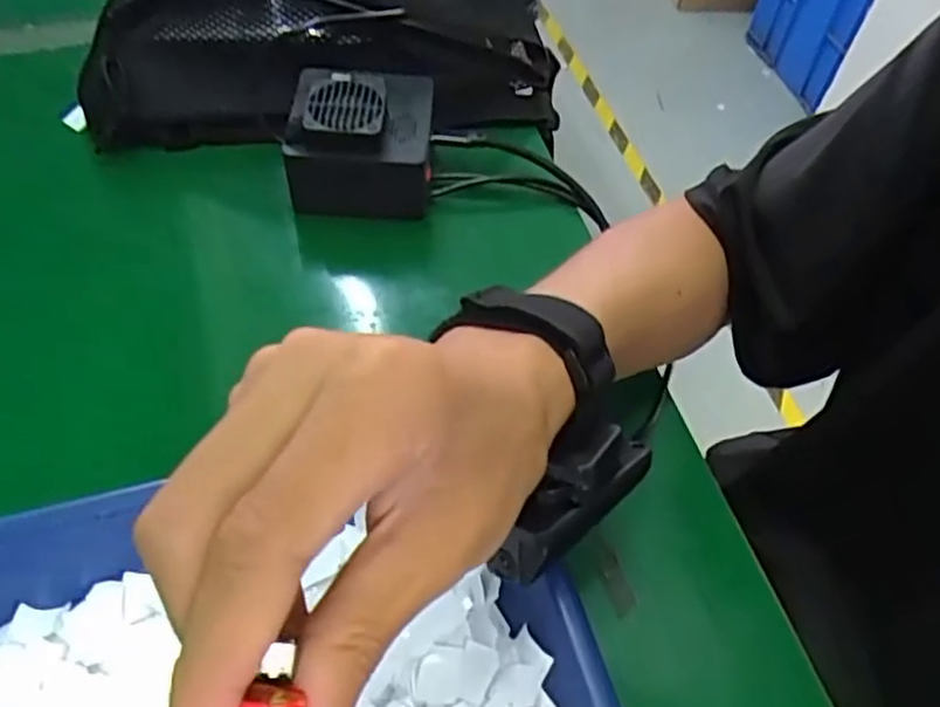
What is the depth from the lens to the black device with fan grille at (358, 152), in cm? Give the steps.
Edges: (282, 143), (429, 143)
True span parallel to the image plane ≈ 8.4 cm
Apparent span = 429 − 282 = 147 px
Focal length ≈ 750 px
Depth = focal length × true span ÷ apparent span = 750 × 8.4 ÷ 147 = 42.9 cm
